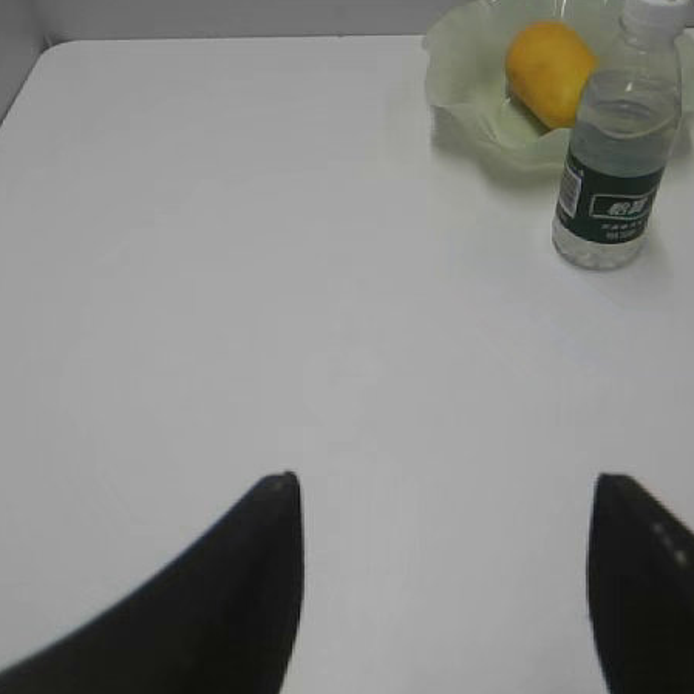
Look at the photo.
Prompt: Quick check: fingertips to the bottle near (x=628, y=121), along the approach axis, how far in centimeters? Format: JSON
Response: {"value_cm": 32.2}

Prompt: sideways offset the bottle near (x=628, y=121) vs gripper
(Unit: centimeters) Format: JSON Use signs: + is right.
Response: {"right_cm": 10.3}

